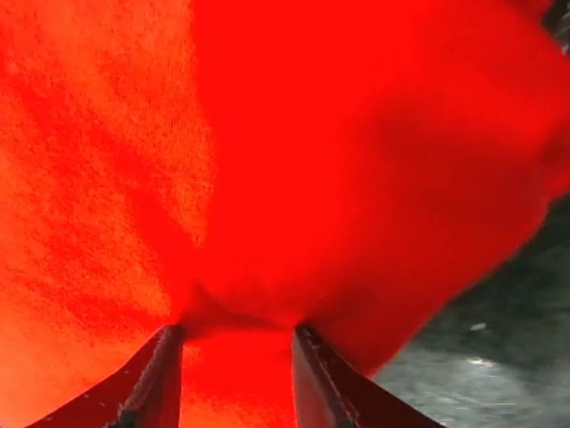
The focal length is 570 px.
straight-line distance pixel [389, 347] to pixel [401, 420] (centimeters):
5.8
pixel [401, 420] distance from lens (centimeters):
8.4
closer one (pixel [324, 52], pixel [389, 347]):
pixel [324, 52]
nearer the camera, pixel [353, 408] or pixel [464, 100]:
pixel [353, 408]
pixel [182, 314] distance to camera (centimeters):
14.8
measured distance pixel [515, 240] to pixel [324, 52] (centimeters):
5.5
